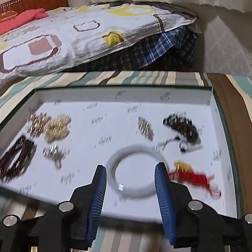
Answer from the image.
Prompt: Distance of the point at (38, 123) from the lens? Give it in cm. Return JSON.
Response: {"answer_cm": 29.5}

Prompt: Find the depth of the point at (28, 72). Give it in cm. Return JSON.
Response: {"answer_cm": 57.0}

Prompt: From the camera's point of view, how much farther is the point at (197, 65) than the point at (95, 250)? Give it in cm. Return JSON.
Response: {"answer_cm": 83.8}

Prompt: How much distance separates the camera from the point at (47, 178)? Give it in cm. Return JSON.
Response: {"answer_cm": 22.0}

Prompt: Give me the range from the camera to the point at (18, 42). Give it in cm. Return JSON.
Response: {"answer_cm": 71.9}

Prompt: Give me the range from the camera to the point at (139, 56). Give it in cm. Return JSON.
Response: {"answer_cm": 79.1}

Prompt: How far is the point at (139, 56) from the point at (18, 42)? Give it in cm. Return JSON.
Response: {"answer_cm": 56.6}

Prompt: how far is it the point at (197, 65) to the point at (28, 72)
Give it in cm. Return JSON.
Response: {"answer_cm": 86.3}

